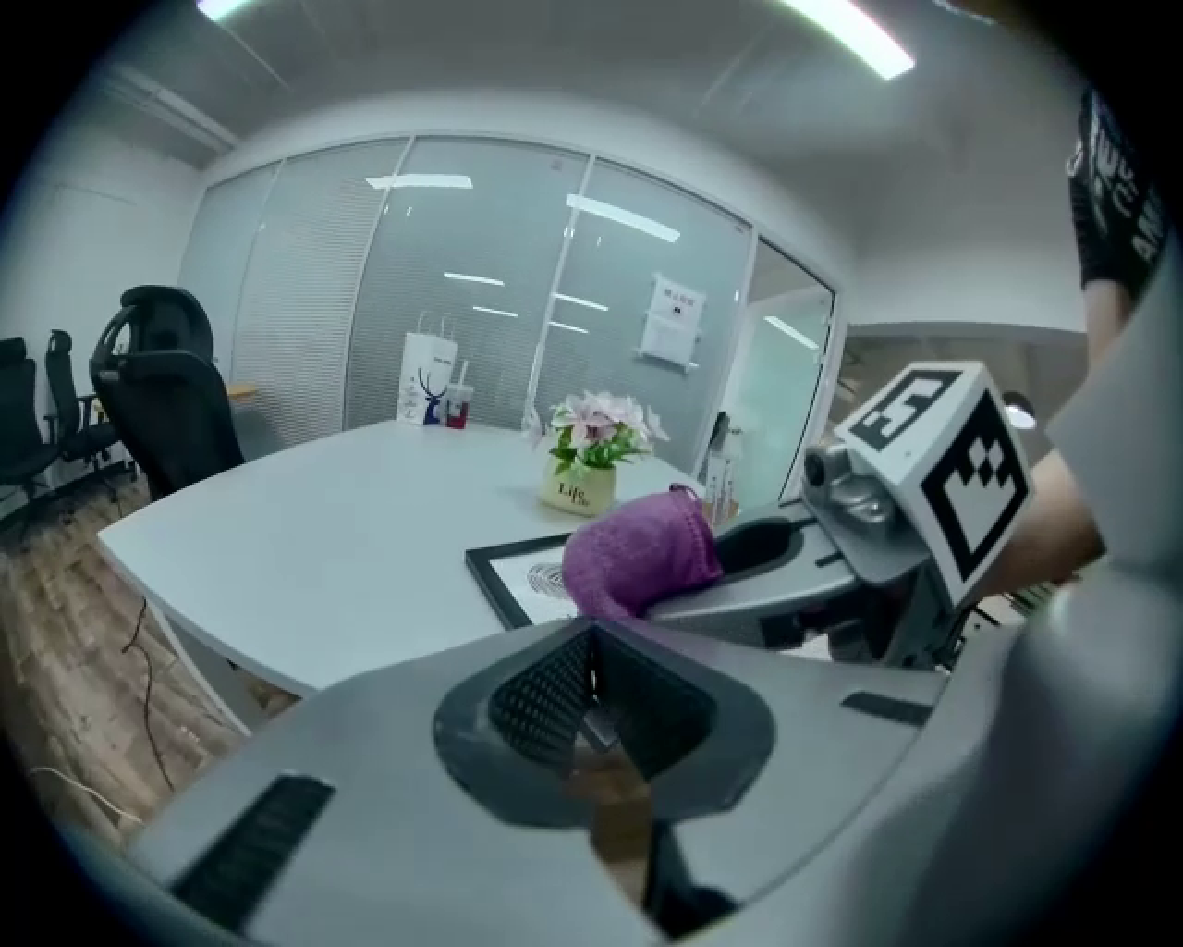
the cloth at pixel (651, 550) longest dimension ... 0.077 meters
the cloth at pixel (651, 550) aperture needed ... 0.051 meters
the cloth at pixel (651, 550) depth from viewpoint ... 0.128 meters
